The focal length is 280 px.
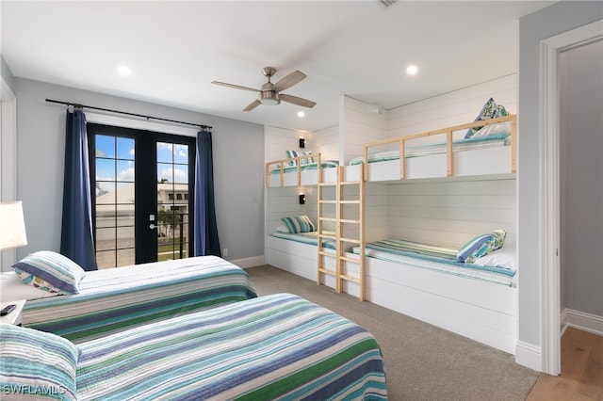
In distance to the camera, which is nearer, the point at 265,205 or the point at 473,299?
the point at 473,299

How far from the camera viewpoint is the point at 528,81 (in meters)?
2.11

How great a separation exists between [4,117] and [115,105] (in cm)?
113

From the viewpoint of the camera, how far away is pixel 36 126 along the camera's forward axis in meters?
3.34

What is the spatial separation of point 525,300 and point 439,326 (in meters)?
0.89

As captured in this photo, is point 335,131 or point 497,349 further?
point 335,131

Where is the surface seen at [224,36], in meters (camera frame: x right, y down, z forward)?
(-0.68, -1.46, 2.45)

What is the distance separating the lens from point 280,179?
5035 mm

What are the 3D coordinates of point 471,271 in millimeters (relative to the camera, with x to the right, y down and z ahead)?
(1606, 672, 2607)

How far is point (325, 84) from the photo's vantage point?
3.49 meters

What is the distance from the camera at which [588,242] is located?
2670mm

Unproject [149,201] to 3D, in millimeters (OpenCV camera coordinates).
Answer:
(-2312, 21, 4195)

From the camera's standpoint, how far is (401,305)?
123 inches

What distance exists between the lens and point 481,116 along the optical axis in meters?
2.67

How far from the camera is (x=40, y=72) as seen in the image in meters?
3.12

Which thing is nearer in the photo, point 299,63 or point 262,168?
point 299,63

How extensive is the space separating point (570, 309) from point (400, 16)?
128 inches

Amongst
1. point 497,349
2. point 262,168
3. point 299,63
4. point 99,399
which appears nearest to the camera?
point 99,399

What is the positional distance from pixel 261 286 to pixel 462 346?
2.56 metres

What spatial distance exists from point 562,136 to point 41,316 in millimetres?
4689

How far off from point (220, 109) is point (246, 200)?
1.66m

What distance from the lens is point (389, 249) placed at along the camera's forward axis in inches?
137

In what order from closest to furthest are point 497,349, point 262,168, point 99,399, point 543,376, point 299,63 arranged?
point 99,399
point 543,376
point 497,349
point 299,63
point 262,168
